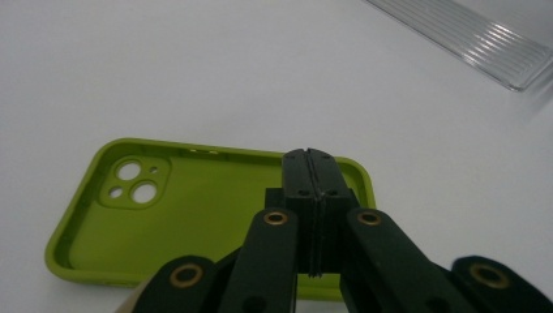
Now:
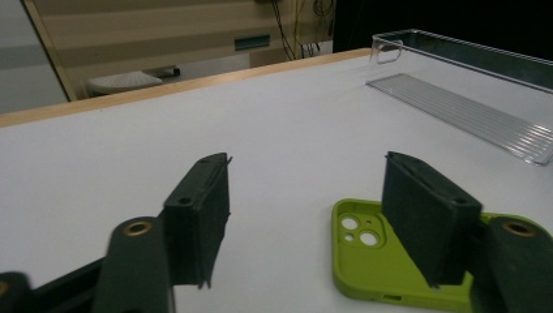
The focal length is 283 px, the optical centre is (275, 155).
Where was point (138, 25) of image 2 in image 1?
out of view
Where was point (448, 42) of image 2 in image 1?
out of view
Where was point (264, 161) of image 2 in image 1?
[174, 96]
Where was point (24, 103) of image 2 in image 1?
out of view
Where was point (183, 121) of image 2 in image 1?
[55, 34]
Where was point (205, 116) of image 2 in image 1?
[91, 26]
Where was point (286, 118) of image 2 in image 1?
[211, 27]
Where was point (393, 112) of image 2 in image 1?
[354, 18]
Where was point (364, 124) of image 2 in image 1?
[316, 36]
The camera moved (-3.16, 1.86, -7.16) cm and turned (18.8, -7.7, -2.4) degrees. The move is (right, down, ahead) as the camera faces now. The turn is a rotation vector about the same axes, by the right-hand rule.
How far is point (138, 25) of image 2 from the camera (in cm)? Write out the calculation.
Same point in image 1: out of view, so can't triangulate
Depth ≈ 123.0 cm
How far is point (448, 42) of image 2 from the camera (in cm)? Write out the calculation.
Same point in image 1: out of view, so can't triangulate
Depth ≈ 40.4 cm
